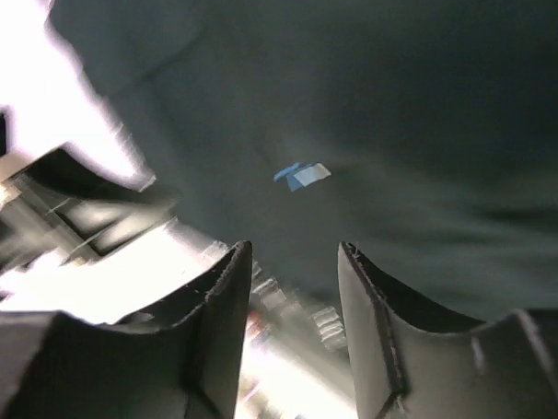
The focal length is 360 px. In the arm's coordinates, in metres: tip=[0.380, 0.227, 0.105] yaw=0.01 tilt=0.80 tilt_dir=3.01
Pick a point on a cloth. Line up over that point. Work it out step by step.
Cloth: at (436, 92)
Spot straight below the gripper: (415, 154)
Gap right in the image ≈ 0.002 m
Gap up in the image ≈ 0.038 m
Image right, in the arm's axes = (cos(yaw), sin(yaw)) = (cos(0.01), sin(0.01)) = (1.000, 0.010)
Image up, in the arm's axes = (-sin(yaw), cos(yaw)) = (-0.010, 1.000)
Move = gap right · image right + gap up · image up = 0.002 · (1.000, 0.010) + 0.038 · (-0.010, 1.000) = (0.002, 0.038) m
New position = tip + move = (0.380, 0.227) + (0.002, 0.038) = (0.382, 0.265) m
Length of the move = √(0.002² + 0.038²) = 0.038 m
Lined up already (within 0.02 m)? 0.038 ≥ 0.02, so no
